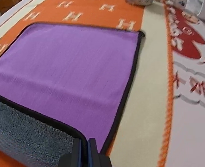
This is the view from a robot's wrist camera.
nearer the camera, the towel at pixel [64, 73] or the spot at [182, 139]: the spot at [182, 139]
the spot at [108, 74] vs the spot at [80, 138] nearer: the spot at [80, 138]
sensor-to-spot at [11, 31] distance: 14.3in
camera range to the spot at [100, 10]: 15.8in
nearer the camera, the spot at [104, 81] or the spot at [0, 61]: the spot at [104, 81]
